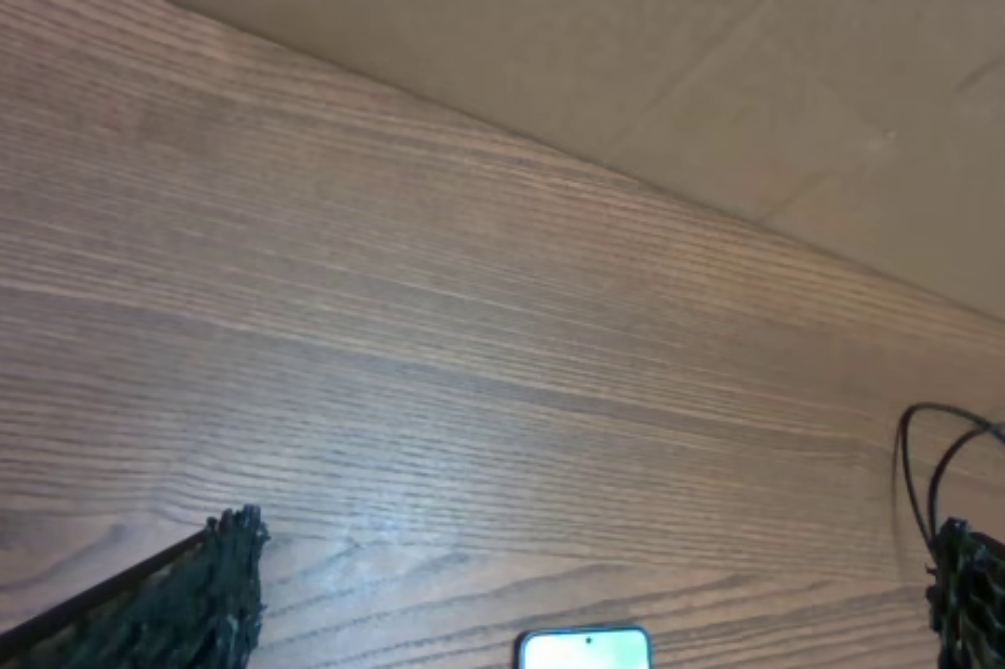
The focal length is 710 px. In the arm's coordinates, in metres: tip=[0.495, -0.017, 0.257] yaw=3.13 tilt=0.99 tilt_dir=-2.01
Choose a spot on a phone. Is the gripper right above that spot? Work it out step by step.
Phone: at (582, 665)
Spot straight below the gripper: (274, 596)
Offset right in the image ≈ 0.147 m
Offset up in the image ≈ -0.028 m
Image right, in the arm's axes = (cos(yaw), sin(yaw)) = (cos(3.13), sin(3.13)) = (-1.000, 0.012)
Image up, in the arm's axes = (-sin(yaw), cos(yaw)) = (-0.012, -1.000)
Move = offset right × image right + offset up × image up = 0.147 × (-1.000, 0.012) + (-0.028) × (-0.012, -1.000) = (-0.147, 0.030) m
New position = tip + move = (0.495, -0.017) + (-0.147, 0.030) = (0.348, 0.013) m
Distance to move = √((-0.147)² + 0.030²) = 0.150 m
Lined up (within 0.02 m)? 0.150 ≥ 0.02, so no
